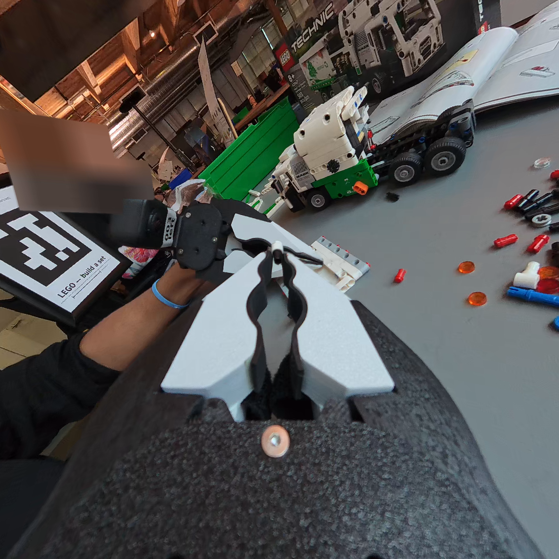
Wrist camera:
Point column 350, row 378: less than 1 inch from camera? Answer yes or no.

No

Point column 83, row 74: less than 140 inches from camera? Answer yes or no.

No

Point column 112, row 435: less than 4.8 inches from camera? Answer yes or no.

Yes

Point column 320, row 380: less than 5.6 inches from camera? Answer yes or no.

Yes

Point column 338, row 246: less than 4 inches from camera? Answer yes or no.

No

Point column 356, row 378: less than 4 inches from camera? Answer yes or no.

Yes

